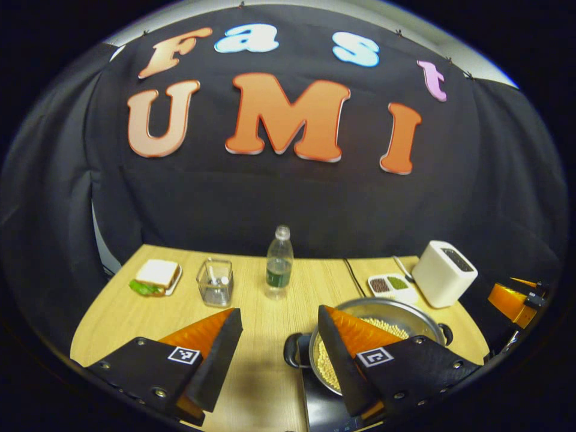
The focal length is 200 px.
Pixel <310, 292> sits 47.5 centimetres from the camera.
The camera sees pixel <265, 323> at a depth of 35.9 centimetres.
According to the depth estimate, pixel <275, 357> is 27.4 centimetres from the camera.
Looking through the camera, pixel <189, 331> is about 9.3 centimetres away.
